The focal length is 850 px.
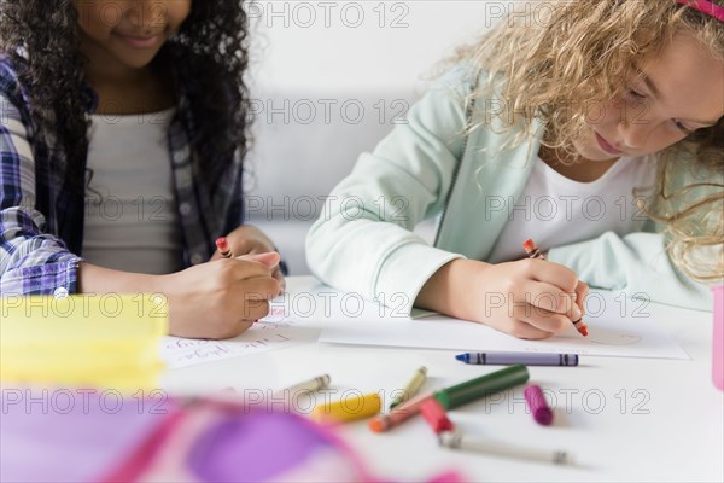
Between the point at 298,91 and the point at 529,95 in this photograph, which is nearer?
the point at 529,95

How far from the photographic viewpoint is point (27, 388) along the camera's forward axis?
373mm

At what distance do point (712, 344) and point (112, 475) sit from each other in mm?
588

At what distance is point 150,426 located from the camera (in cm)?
27

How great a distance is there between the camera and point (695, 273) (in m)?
0.98

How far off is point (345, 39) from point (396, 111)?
257mm

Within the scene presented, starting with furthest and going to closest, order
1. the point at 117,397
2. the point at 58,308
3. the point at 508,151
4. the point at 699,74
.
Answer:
the point at 508,151
the point at 699,74
the point at 58,308
the point at 117,397

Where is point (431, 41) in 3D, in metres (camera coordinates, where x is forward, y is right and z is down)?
(1.83, 0.15, -0.43)

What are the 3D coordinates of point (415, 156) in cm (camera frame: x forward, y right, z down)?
(105, 7, -10)

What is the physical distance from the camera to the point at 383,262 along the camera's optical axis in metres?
0.89

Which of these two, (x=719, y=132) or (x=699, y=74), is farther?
(x=719, y=132)

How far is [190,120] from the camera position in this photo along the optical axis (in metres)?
1.19

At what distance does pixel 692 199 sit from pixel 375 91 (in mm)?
750

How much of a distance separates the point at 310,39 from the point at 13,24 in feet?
2.82

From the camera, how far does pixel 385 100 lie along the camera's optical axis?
166cm

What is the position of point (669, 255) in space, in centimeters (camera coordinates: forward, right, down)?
(101, 36, 2)

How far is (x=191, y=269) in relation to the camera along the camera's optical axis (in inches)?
31.5

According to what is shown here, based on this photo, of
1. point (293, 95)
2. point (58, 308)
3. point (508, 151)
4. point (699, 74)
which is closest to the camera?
point (58, 308)

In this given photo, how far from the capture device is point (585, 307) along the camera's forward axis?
0.91 metres

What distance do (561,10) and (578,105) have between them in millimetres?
113

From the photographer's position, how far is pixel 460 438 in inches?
20.6

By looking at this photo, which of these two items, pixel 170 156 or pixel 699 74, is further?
pixel 170 156

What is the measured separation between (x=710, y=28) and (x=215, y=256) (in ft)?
1.94
